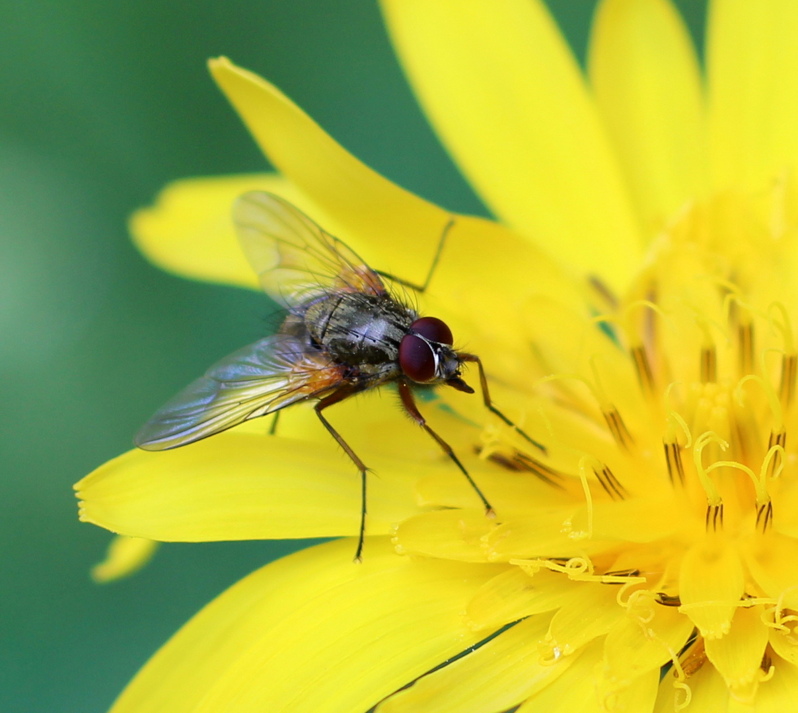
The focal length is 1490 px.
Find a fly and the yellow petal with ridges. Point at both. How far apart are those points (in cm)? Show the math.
Fly: at (320, 341), depth ≈ 3.7 cm
Yellow petal with ridges: at (395, 214), depth ≈ 3.9 cm
Difference across the image ≈ 0.4 cm
Depth difference = 3.9 − 3.7 = 0.2 cm
Distance = √(difference across the image² + depth difference²) = √(0.4² + 0.2²) = 0.4 cm
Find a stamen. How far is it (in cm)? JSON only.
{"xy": [705, 480], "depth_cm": 3.4}
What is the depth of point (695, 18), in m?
0.049
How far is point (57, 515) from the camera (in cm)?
4.2
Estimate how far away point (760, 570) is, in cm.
3.4
